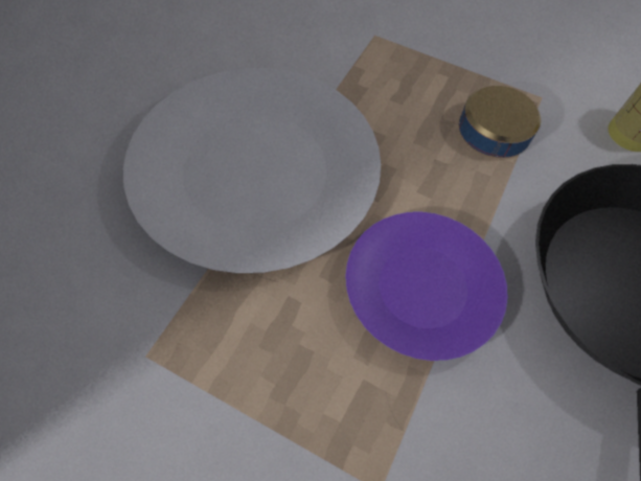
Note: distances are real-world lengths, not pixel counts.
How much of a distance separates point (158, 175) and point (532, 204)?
40.1 centimetres

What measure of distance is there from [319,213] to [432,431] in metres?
0.229

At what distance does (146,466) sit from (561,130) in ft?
1.836

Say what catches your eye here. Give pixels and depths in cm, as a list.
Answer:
- can (499, 121): 54.0 cm
- plate (426, 285): 47.6 cm

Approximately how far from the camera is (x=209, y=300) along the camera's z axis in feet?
1.527

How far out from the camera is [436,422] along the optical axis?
16.52 inches

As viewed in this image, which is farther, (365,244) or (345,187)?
(345,187)

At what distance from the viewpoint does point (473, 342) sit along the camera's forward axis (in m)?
0.438

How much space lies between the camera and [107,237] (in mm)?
494

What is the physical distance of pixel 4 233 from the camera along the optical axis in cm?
49.3

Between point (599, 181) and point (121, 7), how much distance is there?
24.84 inches

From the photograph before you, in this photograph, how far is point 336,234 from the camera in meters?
0.480

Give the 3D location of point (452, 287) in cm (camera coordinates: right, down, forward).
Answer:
(12.7, 4.5, 47.6)

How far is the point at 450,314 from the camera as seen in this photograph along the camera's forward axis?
1.518ft

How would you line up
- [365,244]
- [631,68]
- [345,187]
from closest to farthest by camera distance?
[365,244] → [345,187] → [631,68]

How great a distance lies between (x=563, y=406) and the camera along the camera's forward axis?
0.430m

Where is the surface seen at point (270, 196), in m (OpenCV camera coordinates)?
(-0.053, -0.047, 0.520)
